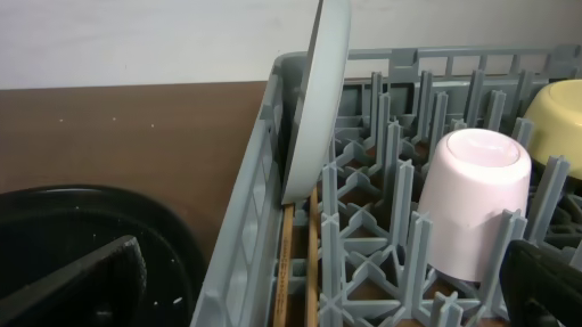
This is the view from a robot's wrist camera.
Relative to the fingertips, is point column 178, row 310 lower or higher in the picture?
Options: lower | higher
lower

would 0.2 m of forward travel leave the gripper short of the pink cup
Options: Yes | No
No

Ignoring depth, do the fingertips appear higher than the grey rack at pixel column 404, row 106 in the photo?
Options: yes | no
no

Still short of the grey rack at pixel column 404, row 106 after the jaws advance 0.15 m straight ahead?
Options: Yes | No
Yes

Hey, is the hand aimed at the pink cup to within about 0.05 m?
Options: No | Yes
No

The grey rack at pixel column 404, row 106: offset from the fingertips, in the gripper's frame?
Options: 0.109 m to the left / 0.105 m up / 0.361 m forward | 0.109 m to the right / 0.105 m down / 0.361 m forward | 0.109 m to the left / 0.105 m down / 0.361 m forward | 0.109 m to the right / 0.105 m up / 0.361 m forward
0.109 m to the right / 0.105 m down / 0.361 m forward

